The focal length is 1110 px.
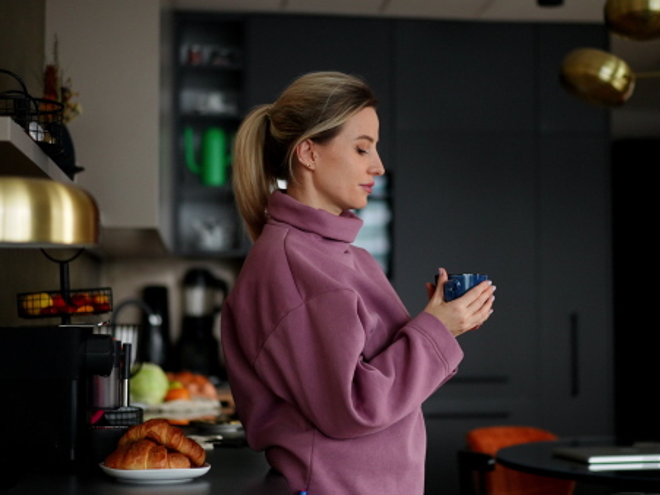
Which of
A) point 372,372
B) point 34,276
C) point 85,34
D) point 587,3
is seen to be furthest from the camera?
point 587,3

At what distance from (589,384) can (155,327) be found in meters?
1.88

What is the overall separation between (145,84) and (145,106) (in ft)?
0.25

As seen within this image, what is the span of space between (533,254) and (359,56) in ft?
3.74

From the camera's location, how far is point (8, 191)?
1014mm

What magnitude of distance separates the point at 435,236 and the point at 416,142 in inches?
16.3

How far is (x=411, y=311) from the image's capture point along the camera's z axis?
4.70m

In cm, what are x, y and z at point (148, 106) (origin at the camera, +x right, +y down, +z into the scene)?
(-62, -49, 382)

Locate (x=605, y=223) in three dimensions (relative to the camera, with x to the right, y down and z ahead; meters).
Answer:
(1.21, -0.11, 4.85)

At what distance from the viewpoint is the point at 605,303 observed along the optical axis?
15.8 ft

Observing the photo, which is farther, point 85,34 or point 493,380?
point 493,380

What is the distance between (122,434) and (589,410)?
3.33m

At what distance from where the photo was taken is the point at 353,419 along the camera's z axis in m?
1.52

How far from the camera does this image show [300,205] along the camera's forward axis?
1.68 metres

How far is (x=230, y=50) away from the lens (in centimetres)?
490

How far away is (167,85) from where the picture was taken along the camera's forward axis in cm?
424

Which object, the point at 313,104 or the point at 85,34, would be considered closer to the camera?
the point at 313,104

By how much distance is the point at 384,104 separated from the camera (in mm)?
4777

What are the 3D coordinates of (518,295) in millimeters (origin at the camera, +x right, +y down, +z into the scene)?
(818, 206, 4782)

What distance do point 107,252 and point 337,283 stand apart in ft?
11.0

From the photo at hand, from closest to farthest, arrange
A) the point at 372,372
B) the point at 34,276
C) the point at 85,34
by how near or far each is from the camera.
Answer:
the point at 372,372, the point at 34,276, the point at 85,34

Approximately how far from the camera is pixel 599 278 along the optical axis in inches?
190
